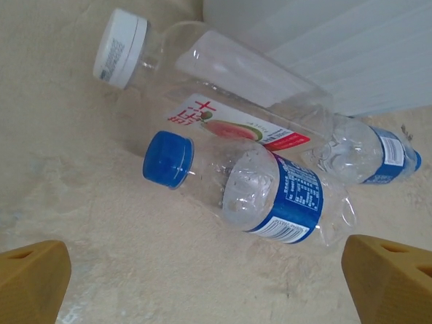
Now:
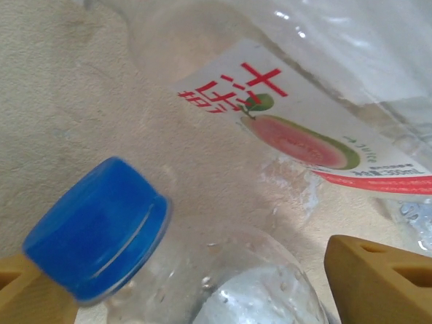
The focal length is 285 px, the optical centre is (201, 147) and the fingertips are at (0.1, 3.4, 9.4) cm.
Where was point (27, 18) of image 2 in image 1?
[86, 97]
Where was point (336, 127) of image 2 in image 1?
[241, 119]
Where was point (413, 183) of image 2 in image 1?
[290, 139]
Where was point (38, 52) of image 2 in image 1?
[95, 111]
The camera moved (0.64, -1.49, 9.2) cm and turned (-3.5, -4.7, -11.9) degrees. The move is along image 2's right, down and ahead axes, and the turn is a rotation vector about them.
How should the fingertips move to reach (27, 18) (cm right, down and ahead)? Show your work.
Same point in image 1: (86, 97)
Lens distortion: small
Without the rotation = (86, 97) rotated by (3.5, 4.7, 11.9) degrees = (125, 60)
Parallax in x = 125 - 27 = 98 px
Pixels from centre = 125 - 201 = -76 px
Depth = (focal length * move right - pixels from centre * move ahead) / parallax = (285 * 0.64 - (-76) * 9.2) / 98 = (182.4 - (-699.2)) / 98 = 881.6 / 98 = 9.0 cm
Right of the camera = (x - centre x) * depth / focal length = (27 - 201) * 9.0 / 285 = -5.5 cm
Down from the camera = (y - centre y) * depth / focal length = (18 - 147) * 9.0 / 285 = -4.1 cm
From the fingertips = (right, down, depth) - fingertips = (-5.5, -4.1, 9.0) - (0.1, 3.4, 9.4) = (-5.6, -7.5, -0.4) cm
Between the fingers? no
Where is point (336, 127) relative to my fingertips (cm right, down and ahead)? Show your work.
Same point in image 1: (241, 119)
Lens distortion: small
Without the rotation = (241, 119) rotated by (3.5, 4.7, 11.9) degrees = (272, 112)
Parallax in x = 272 - 336 = -64 px
Pixels from centre = 272 - 201 = 71 px
Depth = (focal length * move right - pixels from centre * move ahead) / parallax = (285 * 0.64 - 71 * 9.2) / (-64) = (182.4 - 653.2) / (-64) = -470.8 / (-64) = 7.4 cm
Right of the camera = (x - centre x) * depth / focal length = (336 - 201) * 7.4 / 285 = 3.5 cm
Down from the camera = (y - centre y) * depth / focal length = (127 - 147) * 7.4 / 285 = -0.5 cm
From the fingertips = (right, down, depth) - fingertips = (3.5, -0.5, 7.4) - (0.1, 3.4, 9.4) = (3.4, -3.9, -2.0) cm
Between the fingers? no
